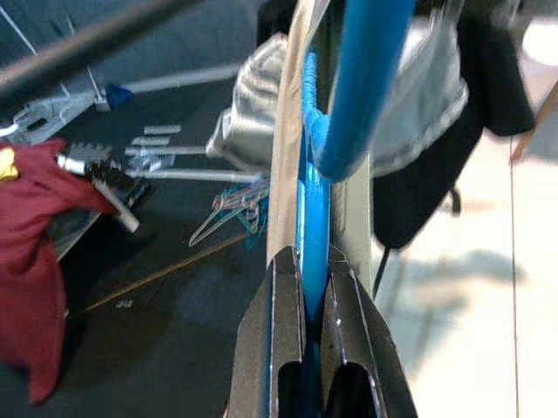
Q1. closest to cam between pixel (290, 340) and pixel (64, 185)?
A1. pixel (290, 340)

Q2. closest to cam between pixel (323, 300) and pixel (512, 300)?
A2. pixel (323, 300)

Q3. What's the camera's distance to pixel (321, 286)?
A3. 8.3 cm

Q4. distance pixel (323, 300) and pixel (343, 326)
A4. 1.2 cm

Q5. Where along the depth axis is pixel (343, 326), counting from the camera?
A5. 7.1 cm

